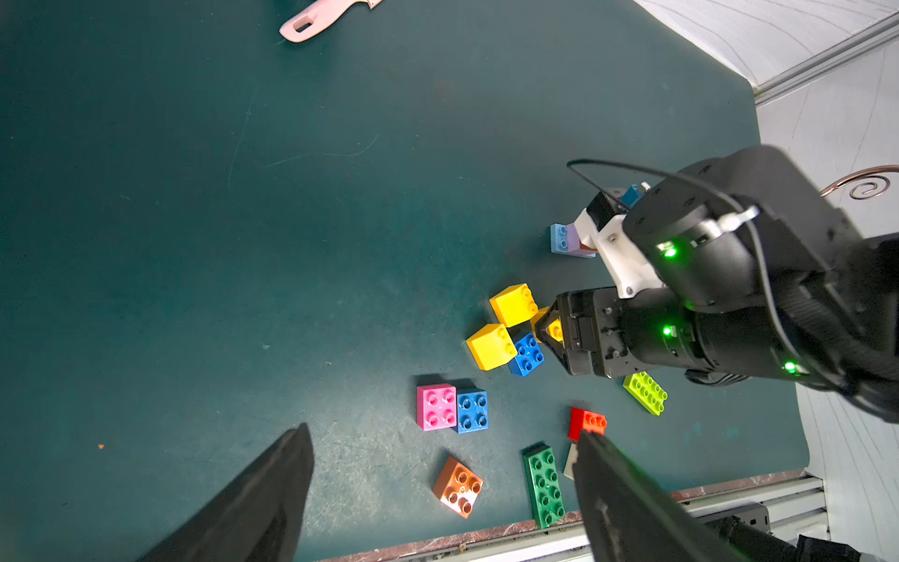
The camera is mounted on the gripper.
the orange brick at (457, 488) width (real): 1.5 in.
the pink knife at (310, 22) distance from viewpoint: 11.2 in.
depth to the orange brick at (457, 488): 10.7 in.
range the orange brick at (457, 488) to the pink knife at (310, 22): 16.1 in.
